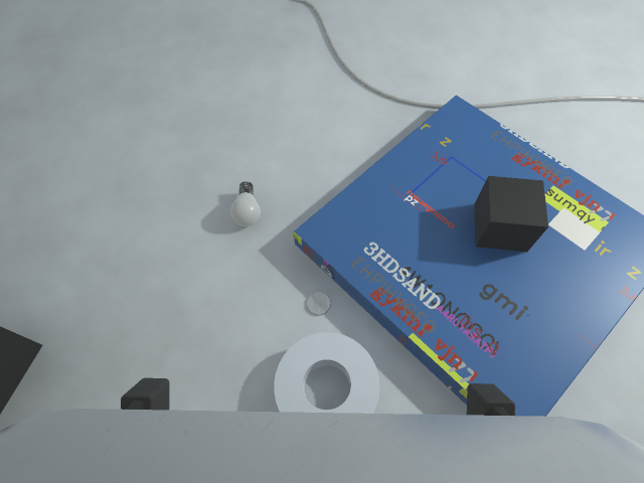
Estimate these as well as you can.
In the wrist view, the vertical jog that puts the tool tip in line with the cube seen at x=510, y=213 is 0.069 m up.
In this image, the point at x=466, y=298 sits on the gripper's right.
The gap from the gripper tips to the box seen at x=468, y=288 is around 0.195 m.
